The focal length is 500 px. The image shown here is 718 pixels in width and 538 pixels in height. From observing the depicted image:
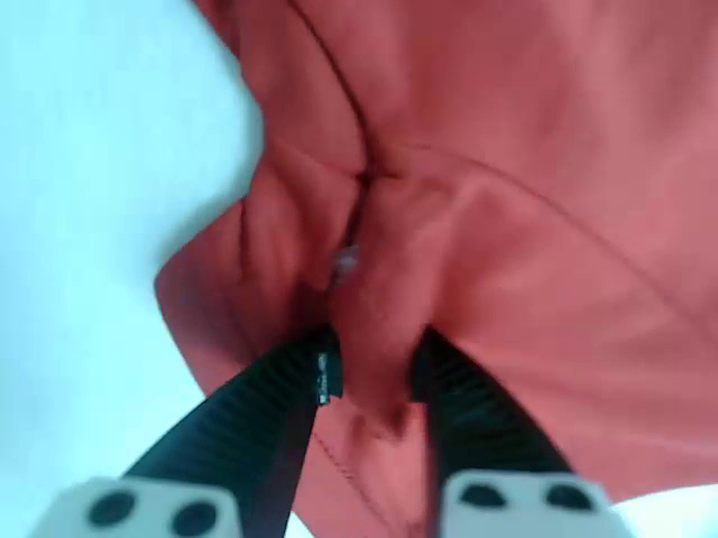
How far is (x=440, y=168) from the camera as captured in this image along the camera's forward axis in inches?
4.85

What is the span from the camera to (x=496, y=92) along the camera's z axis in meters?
0.123

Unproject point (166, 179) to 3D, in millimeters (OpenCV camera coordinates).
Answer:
(-46, -20, 115)

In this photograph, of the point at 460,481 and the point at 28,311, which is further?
the point at 28,311

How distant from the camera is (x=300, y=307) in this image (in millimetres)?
128

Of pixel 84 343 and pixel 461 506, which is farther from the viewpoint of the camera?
pixel 84 343

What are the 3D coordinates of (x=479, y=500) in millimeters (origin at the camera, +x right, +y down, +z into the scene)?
(16, 34, 75)

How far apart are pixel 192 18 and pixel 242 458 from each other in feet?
0.295

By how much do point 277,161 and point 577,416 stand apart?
11.4 centimetres

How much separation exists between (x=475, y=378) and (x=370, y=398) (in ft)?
0.110

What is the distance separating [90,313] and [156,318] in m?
0.015

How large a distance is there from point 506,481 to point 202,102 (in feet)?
0.318

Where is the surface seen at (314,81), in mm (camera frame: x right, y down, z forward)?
(-13, -43, 116)

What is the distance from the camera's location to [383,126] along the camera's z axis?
0.390ft

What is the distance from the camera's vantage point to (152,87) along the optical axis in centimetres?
10.9

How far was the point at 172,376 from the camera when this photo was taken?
13.0cm

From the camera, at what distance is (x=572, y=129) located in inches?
4.98

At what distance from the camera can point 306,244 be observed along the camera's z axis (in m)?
0.125

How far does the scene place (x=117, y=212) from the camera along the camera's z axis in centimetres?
11.5

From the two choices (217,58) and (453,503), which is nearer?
(453,503)
